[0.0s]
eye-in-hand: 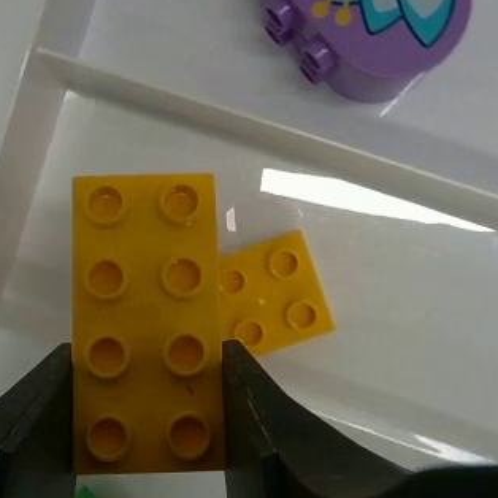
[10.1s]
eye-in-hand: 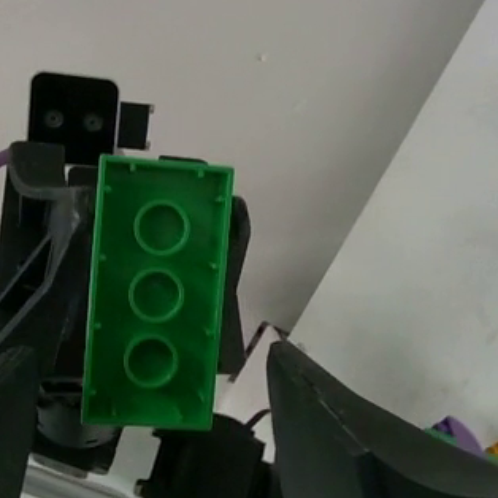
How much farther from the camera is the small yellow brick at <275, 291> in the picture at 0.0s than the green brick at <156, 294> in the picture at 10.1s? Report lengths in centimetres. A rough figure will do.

4 centimeters.

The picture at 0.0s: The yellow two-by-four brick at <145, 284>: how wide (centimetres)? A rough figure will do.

3 centimeters.

